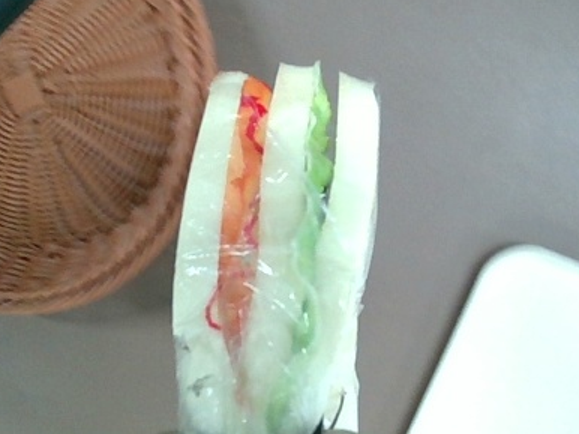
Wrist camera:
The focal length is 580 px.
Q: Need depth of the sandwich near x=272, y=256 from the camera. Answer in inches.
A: 5.1 inches
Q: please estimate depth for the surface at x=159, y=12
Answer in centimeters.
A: 39.2 centimeters
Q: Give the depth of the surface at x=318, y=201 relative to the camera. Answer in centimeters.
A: 13.7 centimeters
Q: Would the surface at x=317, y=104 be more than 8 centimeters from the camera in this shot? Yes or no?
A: yes
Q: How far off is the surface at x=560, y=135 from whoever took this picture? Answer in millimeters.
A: 381 millimeters
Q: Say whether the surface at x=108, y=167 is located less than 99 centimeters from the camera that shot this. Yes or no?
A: yes
